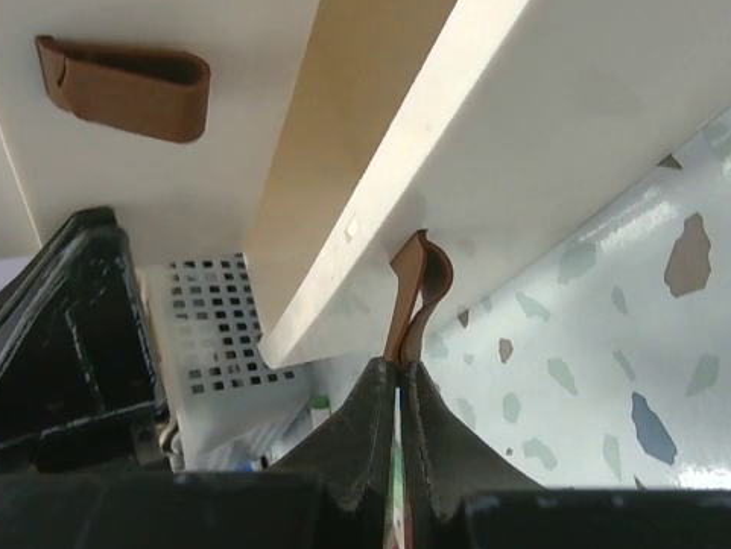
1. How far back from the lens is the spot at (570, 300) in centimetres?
19.2
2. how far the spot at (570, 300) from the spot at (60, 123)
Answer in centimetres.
15.6
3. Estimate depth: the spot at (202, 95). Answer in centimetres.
14.3
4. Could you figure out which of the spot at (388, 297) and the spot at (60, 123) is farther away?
spot at (388, 297)
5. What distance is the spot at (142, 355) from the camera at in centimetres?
23.3
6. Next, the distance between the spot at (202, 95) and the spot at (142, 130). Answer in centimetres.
1.7
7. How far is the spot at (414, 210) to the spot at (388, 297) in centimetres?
5.5
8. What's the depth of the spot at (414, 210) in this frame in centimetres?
13.6
